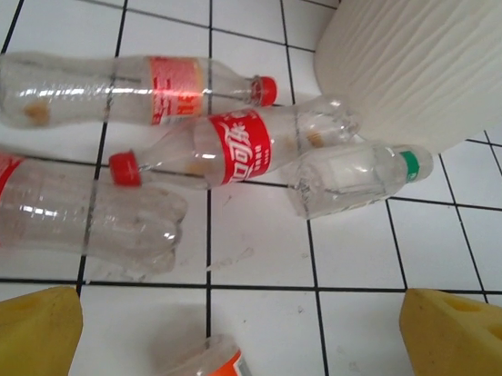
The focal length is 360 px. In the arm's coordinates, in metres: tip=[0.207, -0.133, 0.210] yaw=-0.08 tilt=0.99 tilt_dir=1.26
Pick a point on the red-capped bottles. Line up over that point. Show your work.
Red-capped bottles: pixel (229, 149)
Spot straight below the gripper: (148, 343)
Offset right in the picture ≈ 0.042 m
Offset up in the picture ≈ 0.141 m
Picture right, in the arm's axes = (cos(yaw), sin(yaw)) = (cos(-0.08), sin(-0.08)) = (0.997, -0.080)
Picture up, in the arm's axes = (-sin(yaw), cos(yaw)) = (0.080, 0.997)
Move = offset right × picture right + offset up × picture up = 0.042 × (0.997, -0.080) + 0.141 × (0.080, 0.997) = (0.053, 0.137) m
Goal = tip + move = (0.207, -0.133) + (0.053, 0.137) = (0.260, 0.004) m
Length of the move = √(0.053² + 0.137²) = 0.147 m
Lined up to begin with (within 0.02 m)? 0.147 ≥ 0.02, so no
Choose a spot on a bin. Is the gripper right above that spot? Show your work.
Bin: pixel (428, 45)
Spot straight below the gripper: (148, 343)
Offset right in the picture ≈ 0.193 m
Offset up in the picture ≈ 0.227 m
Picture right, in the arm's axes = (cos(yaw), sin(yaw)) = (cos(-0.08), sin(-0.08)) = (0.997, -0.080)
Picture up, in the arm's axes = (-sin(yaw), cos(yaw)) = (0.080, 0.997)
Move = offset right × picture right + offset up × picture up = 0.193 × (0.997, -0.080) + 0.227 × (0.080, 0.997) = (0.211, 0.211) m
Goal = tip + move = (0.207, -0.133) + (0.211, 0.211) = (0.418, 0.078) m
Length of the move = √(0.211² + 0.211²) = 0.298 m
Lined up (within 0.02 m)? 0.298 ≥ 0.02, so no
